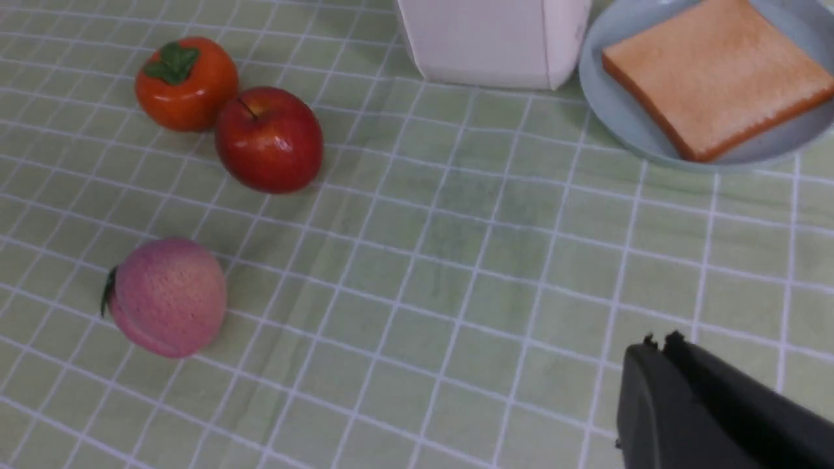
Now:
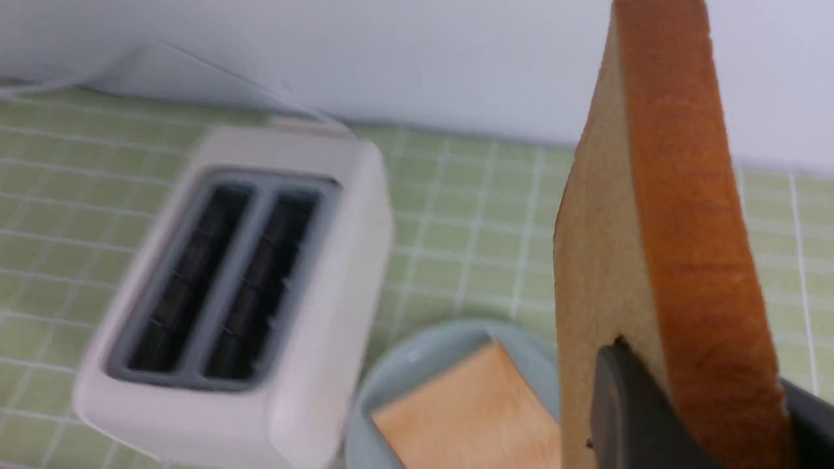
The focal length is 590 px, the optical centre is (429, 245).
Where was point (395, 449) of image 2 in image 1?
[624, 74]
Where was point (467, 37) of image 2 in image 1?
out of view
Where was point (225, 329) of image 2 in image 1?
out of view
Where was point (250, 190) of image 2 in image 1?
out of view
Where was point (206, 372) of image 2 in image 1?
out of view
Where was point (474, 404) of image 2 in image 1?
[709, 38]
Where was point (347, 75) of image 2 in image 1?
out of view
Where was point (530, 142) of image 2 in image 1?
out of view
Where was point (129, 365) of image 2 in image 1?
out of view
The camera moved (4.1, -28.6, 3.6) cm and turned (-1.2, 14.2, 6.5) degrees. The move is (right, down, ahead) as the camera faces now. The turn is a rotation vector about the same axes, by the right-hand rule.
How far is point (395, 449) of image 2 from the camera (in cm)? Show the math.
Match in image 1: (624, 74)
Lens distortion: small
Corrected for the turn = (624, 74) rotated by (1.2, -14.2, -6.5) degrees = (452, 56)
Shift in y = 56 - 449 = -393 px
Pixels from centre = 56 - 245 = -189 px
Depth = (focal length × move down - pixels from centre × move ahead) / shift = (590 × (-28.6) - (-189) × 3.6) / (-393) = (-16874 - (-680.4)) / (-393) = -16193.6 / (-393) = 41.2 cm
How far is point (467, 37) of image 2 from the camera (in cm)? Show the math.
Match in image 1: out of view, so can't triangulate
Depth by eye ≈ 53.3 cm
